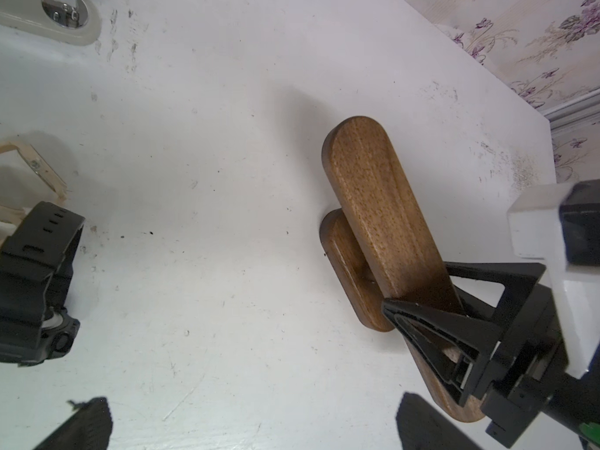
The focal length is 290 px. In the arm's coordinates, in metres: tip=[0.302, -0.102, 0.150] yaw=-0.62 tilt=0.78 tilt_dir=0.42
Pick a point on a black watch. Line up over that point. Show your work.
Black watch: pixel (23, 294)
Spot straight below the gripper: (170, 350)
Error right in the picture ≈ -0.079 m
Error up in the picture ≈ 0.035 m
Picture right, in the arm's axes = (cos(yaw), sin(yaw)) = (cos(-0.62), sin(-0.62)) = (0.814, -0.581)
Picture up, in the arm's axes = (-sin(yaw), cos(yaw)) = (0.581, 0.814)
Move = error right · picture right + error up · picture up = -0.079 · (0.814, -0.581) + 0.035 · (0.581, 0.814) = (-0.044, 0.074) m
New position = tip + move = (0.302, -0.102) + (-0.044, 0.074) = (0.258, -0.028) m
Length of the move = √((-0.044)² + 0.074²) = 0.086 m
Lined up before the move (within 0.02 m)? 0.086 ≥ 0.02, so no
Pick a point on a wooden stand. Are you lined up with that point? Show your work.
Wooden stand: pixel (373, 203)
Spot straight below the gripper: (170, 350)
Error right in the picture ≈ 0.127 m
Error up in the picture ≈ 0.099 m
Picture right, in the arm's axes = (cos(yaw), sin(yaw)) = (cos(-0.62), sin(-0.62)) = (0.814, -0.581)
Picture up, in the arm's axes = (-sin(yaw), cos(yaw)) = (0.581, 0.814)
Move = error right · picture right + error up · picture up = 0.127 · (0.814, -0.581) + 0.099 · (0.581, 0.814) = (0.161, 0.007) m
New position = tip + move = (0.302, -0.102) + (0.161, 0.007) = (0.463, -0.095) m
Length of the move = √(0.161² + 0.007²) = 0.161 m
Lined up (within 0.02 m)? 0.161 ≥ 0.02, so no
